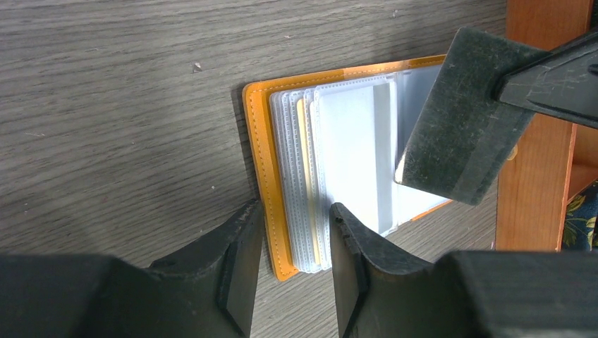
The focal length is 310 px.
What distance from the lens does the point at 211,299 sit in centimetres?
6.3

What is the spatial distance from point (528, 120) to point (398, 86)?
66 mm

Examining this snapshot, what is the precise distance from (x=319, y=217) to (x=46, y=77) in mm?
120

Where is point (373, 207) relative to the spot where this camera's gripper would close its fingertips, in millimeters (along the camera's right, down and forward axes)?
(44, 3, 21)

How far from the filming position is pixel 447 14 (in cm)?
19.4

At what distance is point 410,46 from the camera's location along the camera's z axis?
0.600ft

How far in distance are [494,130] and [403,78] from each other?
0.178 ft

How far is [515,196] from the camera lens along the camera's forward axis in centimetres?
26.5

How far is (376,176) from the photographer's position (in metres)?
0.168

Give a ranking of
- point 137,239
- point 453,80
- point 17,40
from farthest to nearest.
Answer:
point 453,80, point 137,239, point 17,40

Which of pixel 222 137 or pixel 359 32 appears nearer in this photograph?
pixel 222 137

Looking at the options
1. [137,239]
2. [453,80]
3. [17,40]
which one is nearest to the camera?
[17,40]

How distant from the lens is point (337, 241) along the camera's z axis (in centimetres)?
10.9

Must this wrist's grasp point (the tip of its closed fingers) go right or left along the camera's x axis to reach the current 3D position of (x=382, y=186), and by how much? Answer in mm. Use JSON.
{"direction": "right", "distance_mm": 50}

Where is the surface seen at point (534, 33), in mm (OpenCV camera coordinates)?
(169, -99, 216)

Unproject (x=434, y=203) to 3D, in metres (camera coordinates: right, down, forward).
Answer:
(0.092, 0.022, 0.206)

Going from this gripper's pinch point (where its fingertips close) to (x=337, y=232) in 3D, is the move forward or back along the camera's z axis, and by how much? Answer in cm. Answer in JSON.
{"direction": "back", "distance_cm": 4.1}

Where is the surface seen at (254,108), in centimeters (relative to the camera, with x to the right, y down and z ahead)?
(-2.0, -2.8, 13.5)

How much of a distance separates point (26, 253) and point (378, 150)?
15.7 centimetres

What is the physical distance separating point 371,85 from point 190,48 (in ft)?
0.287

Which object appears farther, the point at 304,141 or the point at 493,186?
the point at 493,186

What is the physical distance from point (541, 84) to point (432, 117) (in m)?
0.048

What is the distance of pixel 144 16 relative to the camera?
112 millimetres

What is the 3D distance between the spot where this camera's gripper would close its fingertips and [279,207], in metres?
0.007

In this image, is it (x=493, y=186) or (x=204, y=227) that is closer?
(x=204, y=227)

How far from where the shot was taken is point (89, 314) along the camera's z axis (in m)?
0.032

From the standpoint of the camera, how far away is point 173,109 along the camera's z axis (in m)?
0.124
